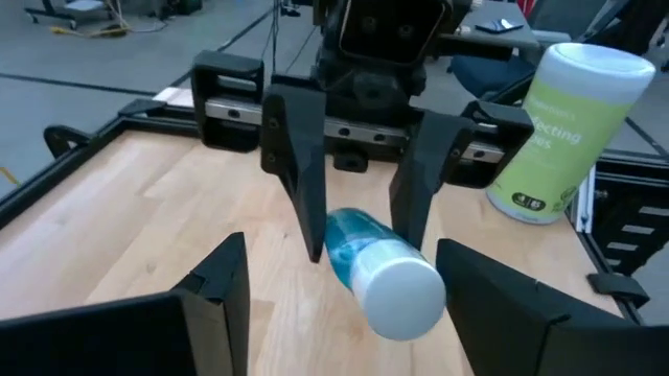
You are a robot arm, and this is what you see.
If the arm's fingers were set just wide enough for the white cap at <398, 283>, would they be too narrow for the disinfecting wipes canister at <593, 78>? Yes
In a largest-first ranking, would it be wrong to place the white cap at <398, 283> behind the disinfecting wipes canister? No
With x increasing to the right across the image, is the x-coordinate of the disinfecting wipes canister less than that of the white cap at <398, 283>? No
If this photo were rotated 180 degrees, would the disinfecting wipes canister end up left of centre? Yes
